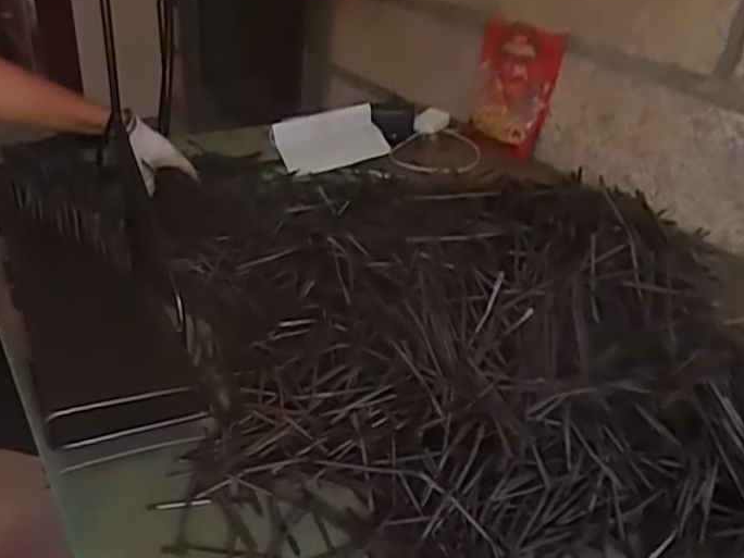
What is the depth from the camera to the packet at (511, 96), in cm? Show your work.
Edges: (531, 24), (500, 145)
Actual size across the line of sight ~ 21.9 cm
Apparent size = sqrt((531 - 500)**2 + (145 - 24)**2) = 125 px
Focal length ~ 700 px
Depth = focal length * actual size / apparent size = 700 * 21.9 / 125 = 122.6 cm
